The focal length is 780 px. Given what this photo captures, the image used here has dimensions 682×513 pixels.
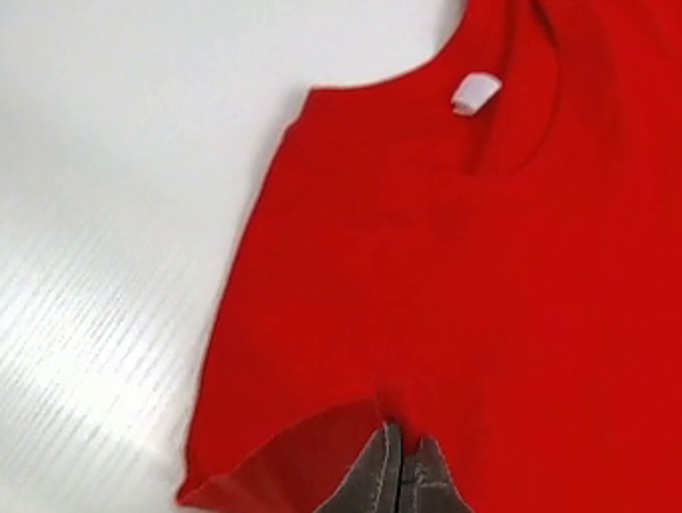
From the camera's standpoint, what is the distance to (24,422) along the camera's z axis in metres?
0.310

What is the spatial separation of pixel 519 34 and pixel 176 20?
0.172 m

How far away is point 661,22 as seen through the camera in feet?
1.496

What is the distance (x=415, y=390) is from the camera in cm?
35.5

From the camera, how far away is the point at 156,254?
0.341 m

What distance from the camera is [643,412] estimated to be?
389 mm

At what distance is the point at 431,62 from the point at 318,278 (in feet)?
0.421

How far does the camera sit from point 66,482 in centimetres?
30.8

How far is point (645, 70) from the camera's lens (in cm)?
44.2

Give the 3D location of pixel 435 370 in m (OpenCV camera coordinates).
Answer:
(0.044, 0.053, 0.360)

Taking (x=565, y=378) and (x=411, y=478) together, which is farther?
(x=565, y=378)

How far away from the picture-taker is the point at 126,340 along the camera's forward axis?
0.328 meters

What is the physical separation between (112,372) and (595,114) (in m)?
0.279

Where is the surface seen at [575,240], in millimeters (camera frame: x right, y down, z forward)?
(122, -8, 400)

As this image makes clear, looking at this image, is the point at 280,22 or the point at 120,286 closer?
the point at 120,286

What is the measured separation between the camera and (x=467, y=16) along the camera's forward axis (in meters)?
0.411

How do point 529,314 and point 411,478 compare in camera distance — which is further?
point 529,314

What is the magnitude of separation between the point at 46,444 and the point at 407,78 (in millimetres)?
232

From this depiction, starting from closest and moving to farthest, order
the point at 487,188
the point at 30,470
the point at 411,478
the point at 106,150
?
the point at 411,478 < the point at 30,470 < the point at 106,150 < the point at 487,188

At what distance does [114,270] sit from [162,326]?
29 mm

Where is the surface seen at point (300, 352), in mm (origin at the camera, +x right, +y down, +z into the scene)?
(-17, 42, 343)

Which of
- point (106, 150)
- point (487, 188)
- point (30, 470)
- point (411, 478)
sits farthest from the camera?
point (487, 188)

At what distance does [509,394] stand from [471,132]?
13.2 centimetres
